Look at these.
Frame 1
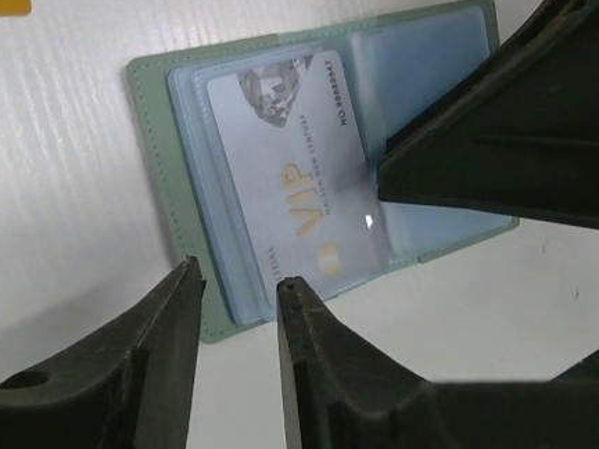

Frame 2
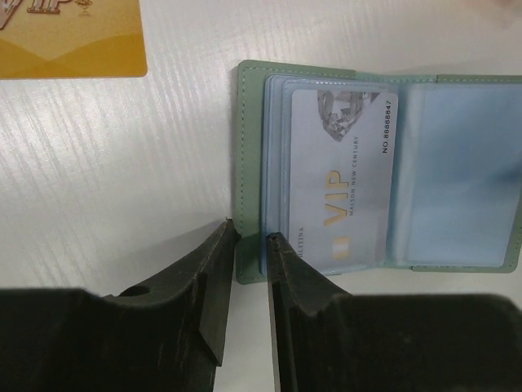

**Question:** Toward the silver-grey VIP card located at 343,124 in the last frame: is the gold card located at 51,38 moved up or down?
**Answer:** down

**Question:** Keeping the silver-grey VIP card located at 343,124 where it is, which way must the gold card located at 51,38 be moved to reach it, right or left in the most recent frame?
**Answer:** right

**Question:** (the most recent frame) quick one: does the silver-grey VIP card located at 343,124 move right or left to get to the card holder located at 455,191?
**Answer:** right

